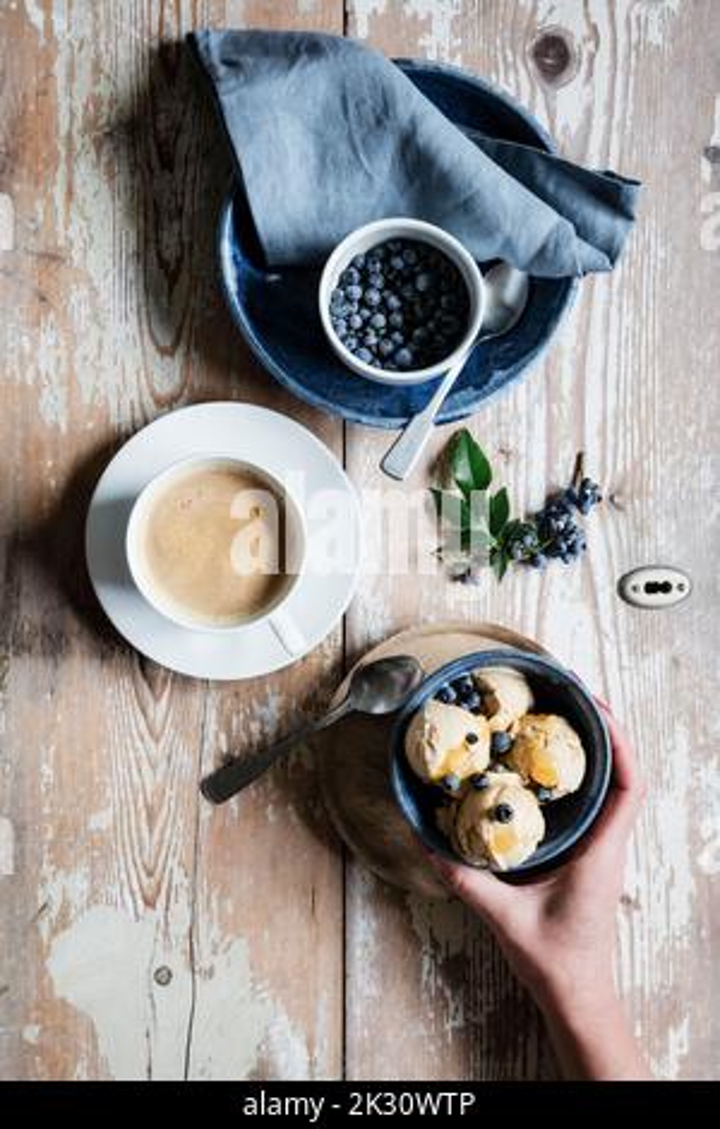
Straight-line distance, the white ceramic bowl at x=402, y=234 to the white saucer at x=270, y=457 (m)?

About 0.145 metres.

Straight-line distance, the white coffee cup at x=291, y=553 to the gray linen napkin at x=394, y=162 (m)?

About 0.226 metres.

Straight-line distance, the blue ceramic plate at x=296, y=291 to the silver spoon at x=358, y=697 (m)?

About 0.232 metres.

Straight-line distance, the spot at pixel x=159, y=354 to the spot at pixel x=512, y=284 (m)?

About 0.208 metres.

Straight-line distance, the spot at pixel x=706, y=289 to the spot at pixel x=214, y=330 (m)?

About 0.294 metres.

